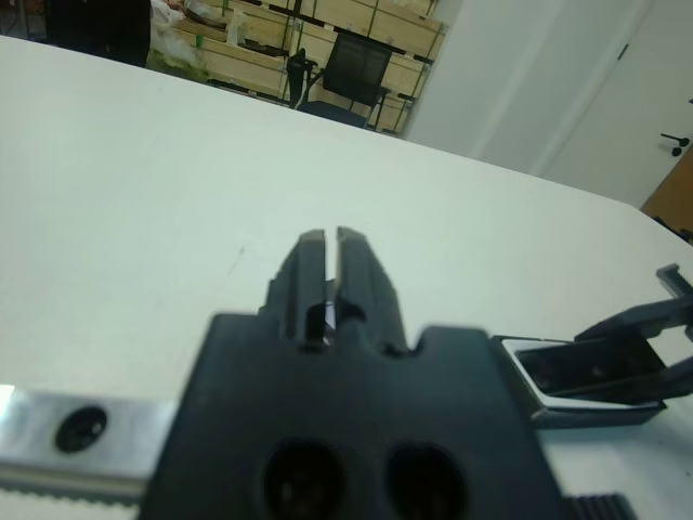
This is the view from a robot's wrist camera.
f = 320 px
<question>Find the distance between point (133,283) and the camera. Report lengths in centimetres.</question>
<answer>20 centimetres.</answer>
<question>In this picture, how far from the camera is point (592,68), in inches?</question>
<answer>88 inches.</answer>
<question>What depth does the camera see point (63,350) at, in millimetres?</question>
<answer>151 millimetres.</answer>
